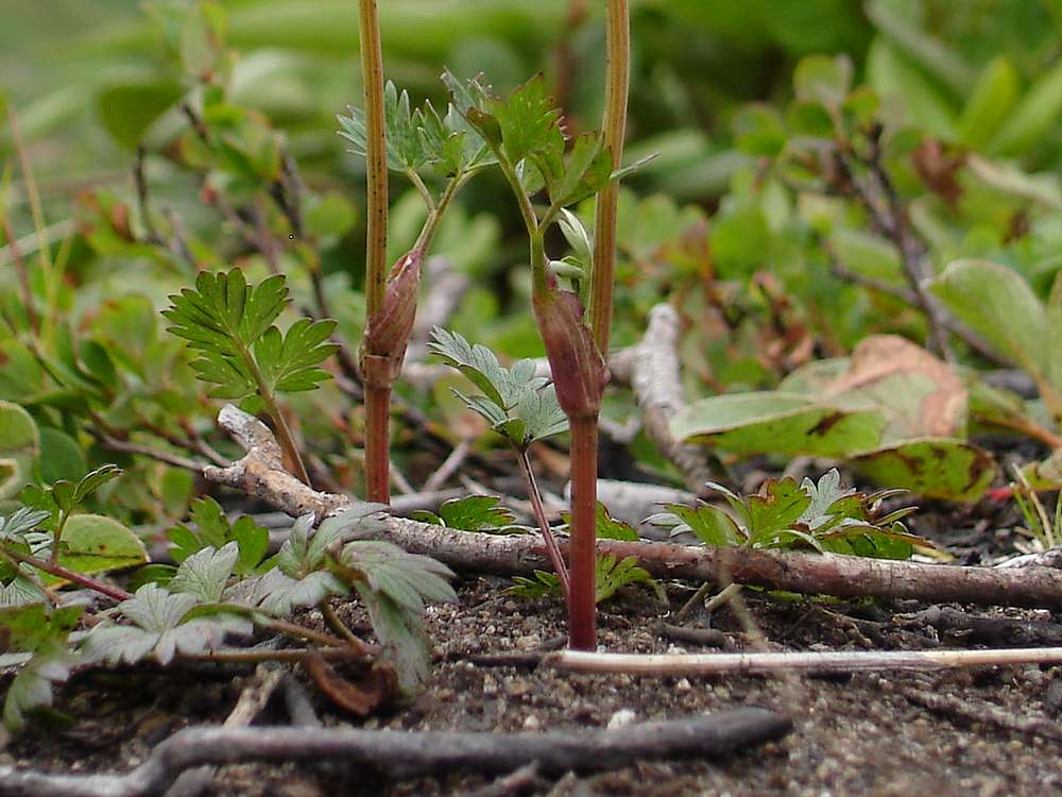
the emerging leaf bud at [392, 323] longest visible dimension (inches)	0.9
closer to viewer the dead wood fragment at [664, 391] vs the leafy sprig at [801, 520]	leafy sprig
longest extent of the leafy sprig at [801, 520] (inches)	1.9
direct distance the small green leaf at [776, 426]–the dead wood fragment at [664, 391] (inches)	1.5
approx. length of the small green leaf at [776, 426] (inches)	1.7
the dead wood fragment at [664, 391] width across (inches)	0.4
